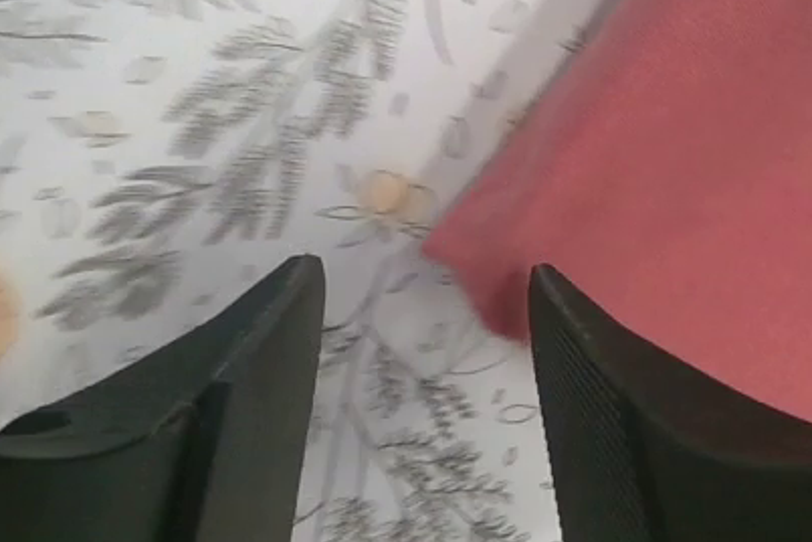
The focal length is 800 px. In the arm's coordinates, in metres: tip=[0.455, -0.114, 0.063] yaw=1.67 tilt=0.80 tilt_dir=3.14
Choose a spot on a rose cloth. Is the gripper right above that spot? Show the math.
Rose cloth: pixel (808, 164)
Spot straight below the gripper: (404, 244)
Offset right in the picture ≈ 0.097 m
Offset up in the picture ≈ 0.019 m
Picture right, in the arm's axes = (cos(yaw), sin(yaw)) = (cos(1.67), sin(1.67)) = (-0.099, 0.995)
Picture up, in the arm's axes = (-sin(yaw), cos(yaw)) = (-0.995, -0.099)
Move = offset right × picture right + offset up × picture up = 0.097 × (-0.099, 0.995) + 0.019 × (-0.995, -0.099) = (-0.029, 0.095) m
Target = tip + move = (0.455, -0.114) + (-0.029, 0.095) = (0.426, -0.019) m
Length of the move = √((-0.029)² + 0.095²) = 0.099 m
Lined up (within 0.02 m)? 0.099 ≥ 0.02, so no
